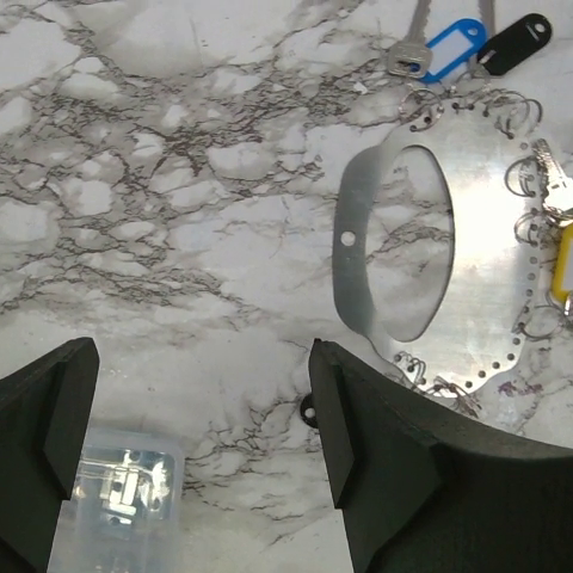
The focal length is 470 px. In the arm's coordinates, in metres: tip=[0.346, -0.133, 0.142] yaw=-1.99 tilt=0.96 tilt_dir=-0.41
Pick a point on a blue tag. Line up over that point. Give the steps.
Blue tag: at (467, 35)
Going straight down, the gripper lands at: (213, 343)
Error right in the image ≈ 0.152 m
Error up in the image ≈ 0.183 m
Image right, in the arm's axes = (cos(yaw), sin(yaw)) = (cos(-1.99), sin(-1.99)) = (-0.407, -0.913)
Image up, in the arm's axes = (-sin(yaw), cos(yaw)) = (0.913, -0.407)
Move = error right * image right + error up * image up = 0.152 * (-0.407, -0.913) + 0.183 * (0.913, -0.407) = (0.105, -0.213) m
Target = tip + move = (0.346, -0.133) + (0.105, -0.213) = (0.451, -0.346) m
Length of the move = sqrt(0.105^2 + (-0.213)^2) = 0.237 m
Already lined up (within 0.02 m)? 0.237 >= 0.02, so no
